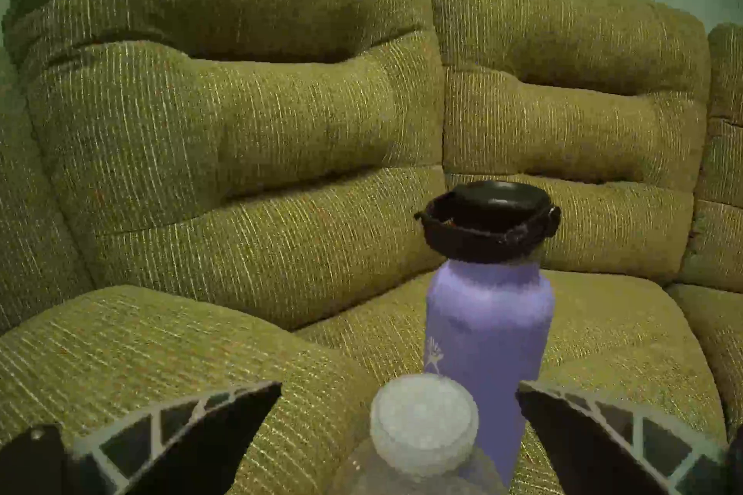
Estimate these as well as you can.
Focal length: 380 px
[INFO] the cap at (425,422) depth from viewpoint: 93 mm
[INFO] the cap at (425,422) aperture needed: 27 mm
